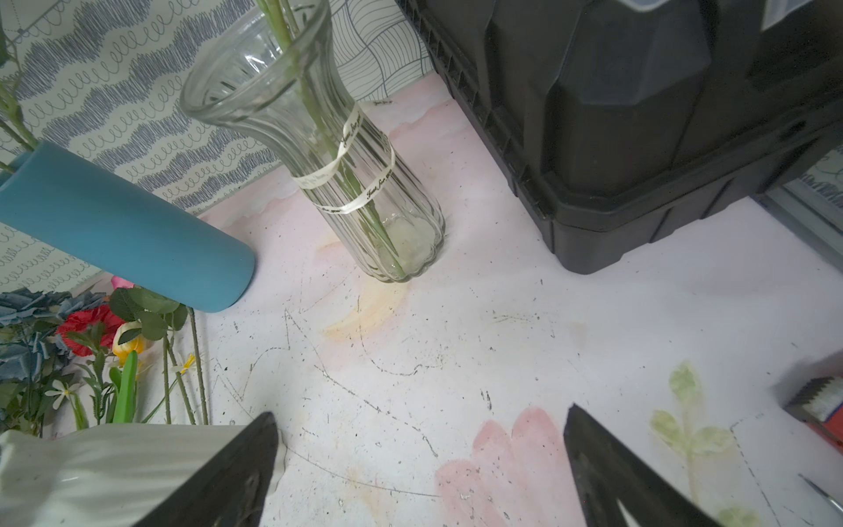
The black plastic toolbox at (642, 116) and the blue vase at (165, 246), which one is more close to the robot fingers?
the black plastic toolbox
